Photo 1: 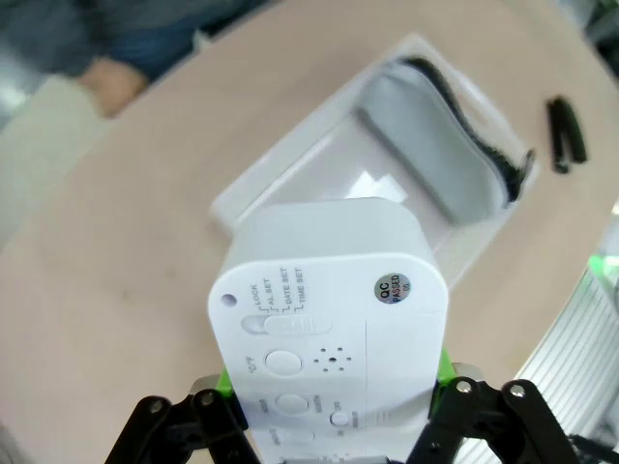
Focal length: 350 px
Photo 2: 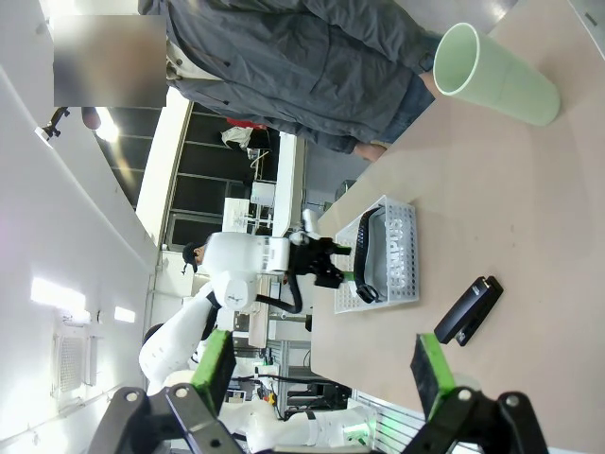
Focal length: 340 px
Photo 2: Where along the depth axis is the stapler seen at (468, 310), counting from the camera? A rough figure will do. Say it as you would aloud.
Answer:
forty-two centimetres
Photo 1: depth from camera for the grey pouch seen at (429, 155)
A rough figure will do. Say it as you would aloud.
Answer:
thirty-five centimetres
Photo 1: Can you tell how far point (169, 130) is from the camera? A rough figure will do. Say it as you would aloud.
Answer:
thirty-seven centimetres
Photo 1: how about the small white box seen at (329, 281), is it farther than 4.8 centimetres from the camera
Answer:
yep
